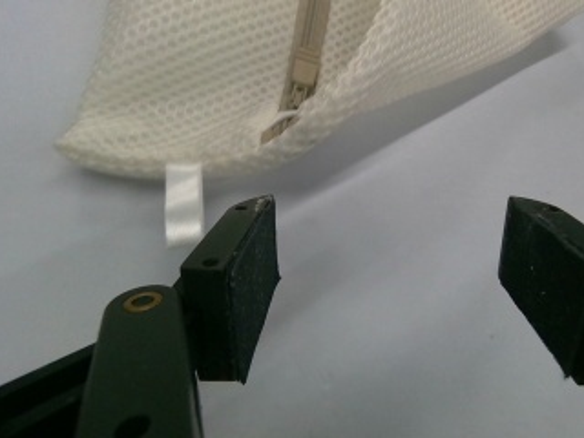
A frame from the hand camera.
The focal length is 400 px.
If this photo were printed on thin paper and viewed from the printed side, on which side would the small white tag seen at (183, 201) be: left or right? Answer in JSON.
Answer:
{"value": "left"}
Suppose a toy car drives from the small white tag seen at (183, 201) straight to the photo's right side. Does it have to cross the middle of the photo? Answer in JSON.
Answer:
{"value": "yes"}
